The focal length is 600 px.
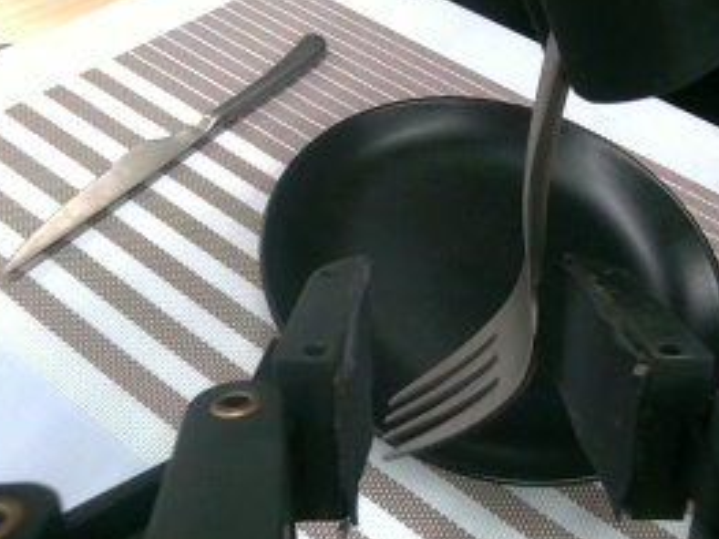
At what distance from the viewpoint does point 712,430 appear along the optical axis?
0.219 feet

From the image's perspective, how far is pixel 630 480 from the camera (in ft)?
0.245

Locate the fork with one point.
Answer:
[512, 310]

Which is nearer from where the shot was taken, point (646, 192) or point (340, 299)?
point (340, 299)

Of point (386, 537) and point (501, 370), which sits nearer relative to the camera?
point (501, 370)

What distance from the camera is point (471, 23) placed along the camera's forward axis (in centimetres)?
42.6

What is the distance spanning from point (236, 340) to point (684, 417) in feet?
0.671

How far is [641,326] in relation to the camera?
76 millimetres

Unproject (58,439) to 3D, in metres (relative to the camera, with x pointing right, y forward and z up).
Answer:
(-0.108, 0.224, -0.061)

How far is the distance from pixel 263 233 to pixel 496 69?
22.5cm

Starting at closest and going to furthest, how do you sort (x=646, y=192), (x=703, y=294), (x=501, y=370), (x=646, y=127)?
1. (x=501, y=370)
2. (x=703, y=294)
3. (x=646, y=192)
4. (x=646, y=127)

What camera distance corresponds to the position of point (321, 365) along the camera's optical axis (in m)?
0.073

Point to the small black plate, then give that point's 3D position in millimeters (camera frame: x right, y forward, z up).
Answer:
(430,198), at (37, 301, 36)

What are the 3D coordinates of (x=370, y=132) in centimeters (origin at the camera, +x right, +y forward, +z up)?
(0.6, 30.8, 7.1)

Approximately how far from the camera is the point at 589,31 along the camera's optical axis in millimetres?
65

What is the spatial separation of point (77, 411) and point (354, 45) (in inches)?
10.94

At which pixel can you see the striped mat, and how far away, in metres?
(140, 255), 0.275 metres

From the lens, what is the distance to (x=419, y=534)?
21.2 centimetres

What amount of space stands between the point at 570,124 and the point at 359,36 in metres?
0.161

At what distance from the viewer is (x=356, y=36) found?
399mm
